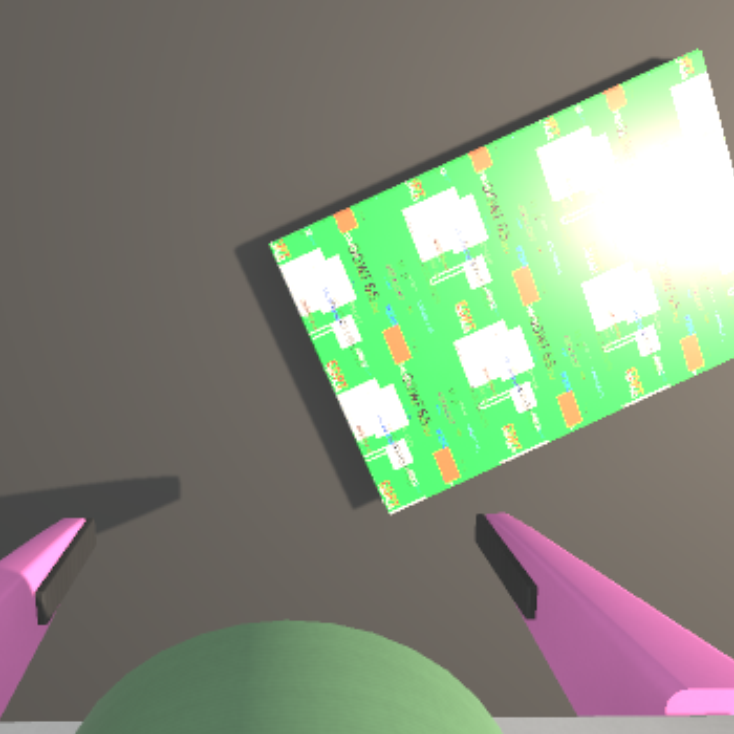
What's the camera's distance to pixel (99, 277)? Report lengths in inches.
Its depth is about 7.3 in.
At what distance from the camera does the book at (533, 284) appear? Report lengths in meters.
Estimated at 0.218 m.
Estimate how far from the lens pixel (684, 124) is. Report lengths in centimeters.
Pixel (684, 124) sits about 21.8 cm away.
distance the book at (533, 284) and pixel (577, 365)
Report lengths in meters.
It comes to 0.040 m.
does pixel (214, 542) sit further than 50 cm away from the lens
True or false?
false
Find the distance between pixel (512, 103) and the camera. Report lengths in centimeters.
Depth: 21.1 cm.
